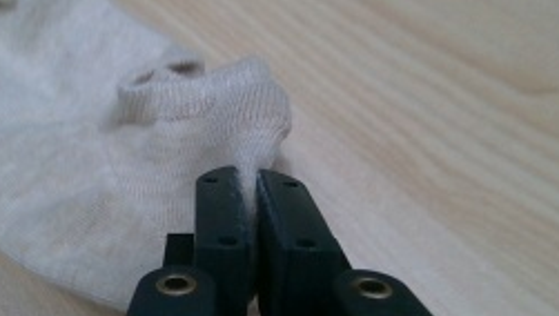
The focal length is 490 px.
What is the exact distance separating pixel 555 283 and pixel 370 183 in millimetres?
59

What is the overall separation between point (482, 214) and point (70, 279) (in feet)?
0.415

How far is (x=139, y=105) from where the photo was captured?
0.377ft

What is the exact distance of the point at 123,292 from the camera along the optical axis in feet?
0.294

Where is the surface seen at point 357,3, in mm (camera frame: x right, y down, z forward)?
(32, -65, 216)

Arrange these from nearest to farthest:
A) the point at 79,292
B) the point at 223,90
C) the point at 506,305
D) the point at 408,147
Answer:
1. the point at 79,292
2. the point at 223,90
3. the point at 506,305
4. the point at 408,147

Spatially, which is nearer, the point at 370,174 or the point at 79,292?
the point at 79,292

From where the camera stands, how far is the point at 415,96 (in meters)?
0.188

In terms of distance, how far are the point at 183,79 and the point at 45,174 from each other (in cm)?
4.2

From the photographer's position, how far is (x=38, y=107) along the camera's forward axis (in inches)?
4.83

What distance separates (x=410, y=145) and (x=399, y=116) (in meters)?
0.013

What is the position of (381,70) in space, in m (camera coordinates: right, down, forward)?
(0.038, -0.033, 0.194)

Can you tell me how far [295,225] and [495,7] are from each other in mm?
187

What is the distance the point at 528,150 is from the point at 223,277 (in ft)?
0.471

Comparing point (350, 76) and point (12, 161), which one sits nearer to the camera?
point (12, 161)

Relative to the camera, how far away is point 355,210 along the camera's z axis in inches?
6.06

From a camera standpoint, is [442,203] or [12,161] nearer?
[12,161]

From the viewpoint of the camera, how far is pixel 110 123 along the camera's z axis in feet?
0.385

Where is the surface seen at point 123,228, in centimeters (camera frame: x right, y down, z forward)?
(-3.2, 1.4, 9.6)

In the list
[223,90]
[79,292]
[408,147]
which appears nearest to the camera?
[79,292]

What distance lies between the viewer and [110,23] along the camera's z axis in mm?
141

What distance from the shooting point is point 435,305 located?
0.140 m

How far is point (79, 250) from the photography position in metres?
0.092
